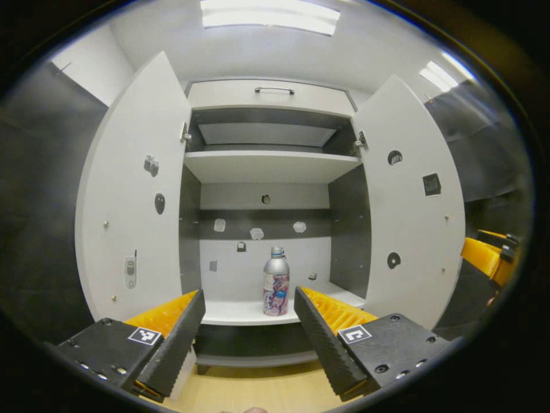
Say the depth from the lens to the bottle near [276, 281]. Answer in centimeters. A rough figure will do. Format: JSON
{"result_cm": 36}
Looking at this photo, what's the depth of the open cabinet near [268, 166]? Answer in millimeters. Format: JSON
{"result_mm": 492}
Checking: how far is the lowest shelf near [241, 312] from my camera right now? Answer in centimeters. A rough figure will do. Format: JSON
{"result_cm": 38}
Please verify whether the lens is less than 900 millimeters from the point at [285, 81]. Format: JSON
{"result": true}
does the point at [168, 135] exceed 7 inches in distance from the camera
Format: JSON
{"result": true}
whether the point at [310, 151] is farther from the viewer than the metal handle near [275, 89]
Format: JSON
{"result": true}
